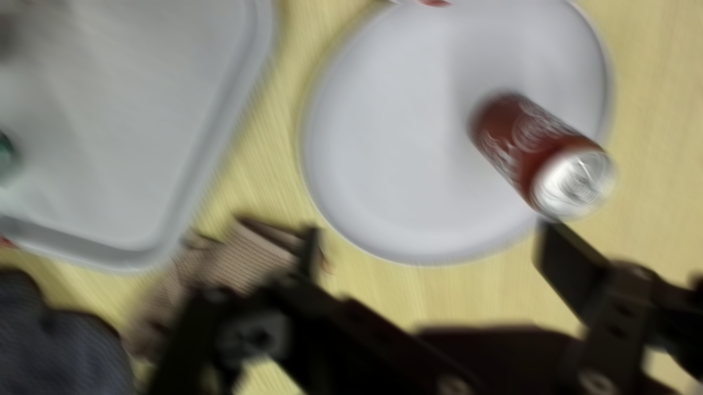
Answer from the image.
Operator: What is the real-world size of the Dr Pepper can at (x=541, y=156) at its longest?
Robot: 4.4 in.
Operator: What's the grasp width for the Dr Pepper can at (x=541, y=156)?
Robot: 2.2 in.
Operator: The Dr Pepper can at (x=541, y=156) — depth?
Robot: 10.0 in.
